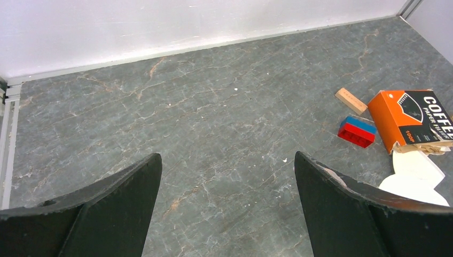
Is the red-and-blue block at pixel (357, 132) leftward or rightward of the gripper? right
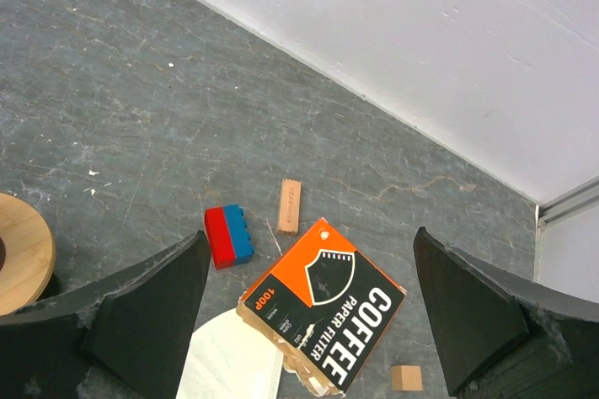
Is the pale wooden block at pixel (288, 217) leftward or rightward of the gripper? left
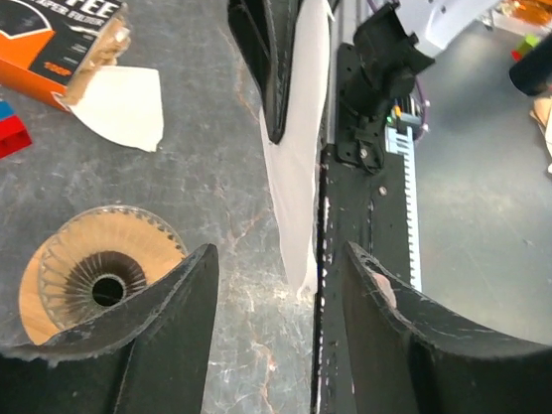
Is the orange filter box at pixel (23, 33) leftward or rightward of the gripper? left
